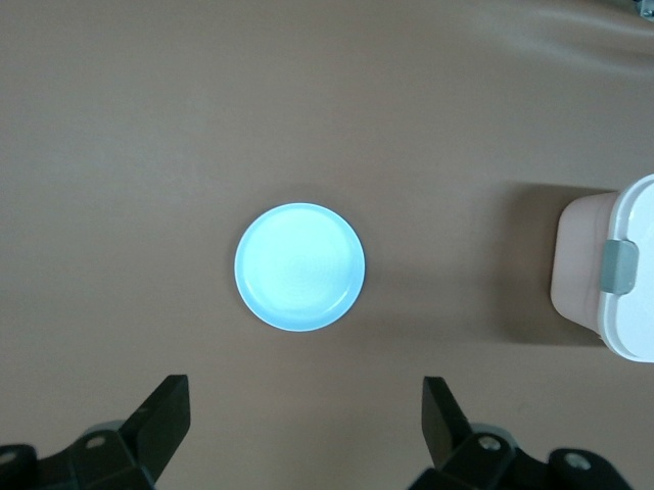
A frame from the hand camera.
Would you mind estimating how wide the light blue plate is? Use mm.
about 188 mm

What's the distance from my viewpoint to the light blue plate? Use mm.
about 582 mm

